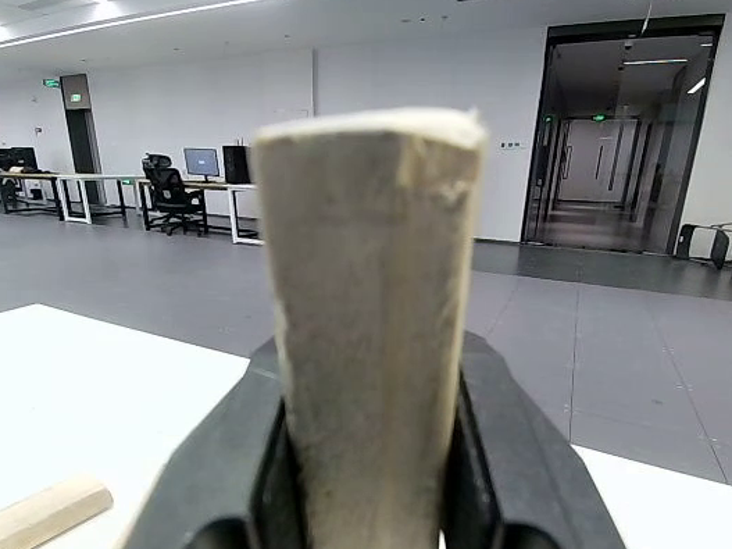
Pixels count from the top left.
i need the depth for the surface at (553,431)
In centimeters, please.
The depth is 5.8 cm.
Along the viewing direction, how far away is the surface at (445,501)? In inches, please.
2.5 in or so.
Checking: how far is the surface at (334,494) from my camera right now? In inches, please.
The depth is 2.5 in.
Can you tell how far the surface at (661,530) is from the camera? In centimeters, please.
Roughly 28.7 cm from the viewpoint.
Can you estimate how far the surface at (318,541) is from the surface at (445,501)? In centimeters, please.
They're about 2.2 cm apart.
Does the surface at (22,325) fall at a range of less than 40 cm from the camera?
nope
